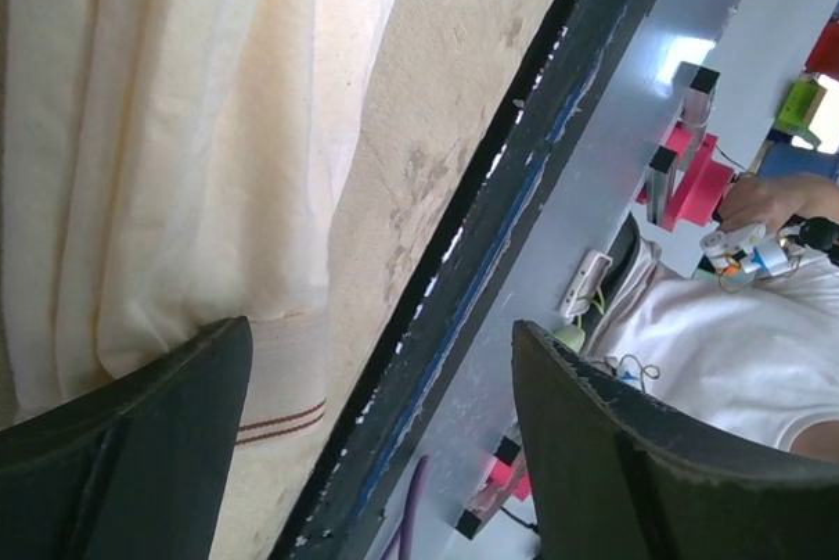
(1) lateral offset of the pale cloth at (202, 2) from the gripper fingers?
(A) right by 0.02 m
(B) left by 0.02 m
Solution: B
